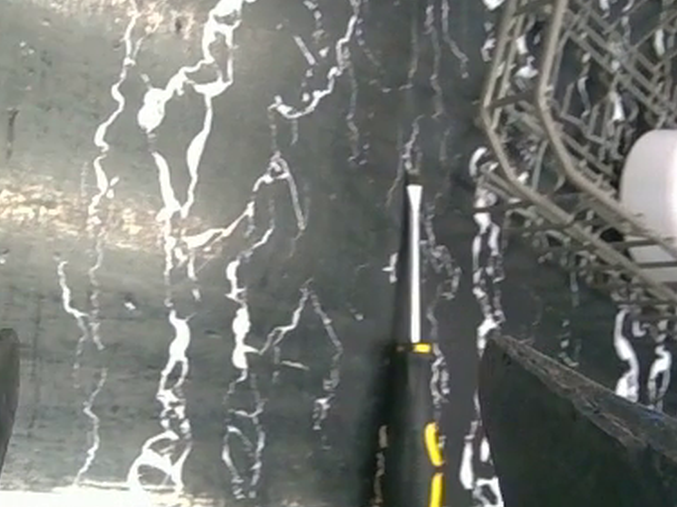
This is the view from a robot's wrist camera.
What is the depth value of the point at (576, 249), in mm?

It's 535 millimetres away.

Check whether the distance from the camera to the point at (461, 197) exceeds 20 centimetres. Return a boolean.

true

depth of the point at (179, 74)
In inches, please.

The point at (179, 74) sits about 14.5 inches away.

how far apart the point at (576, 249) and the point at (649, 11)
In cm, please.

20.7 centimetres

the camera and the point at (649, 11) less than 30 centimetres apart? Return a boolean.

false

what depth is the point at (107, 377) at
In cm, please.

The camera is 33.6 centimetres from the point at (107, 377).

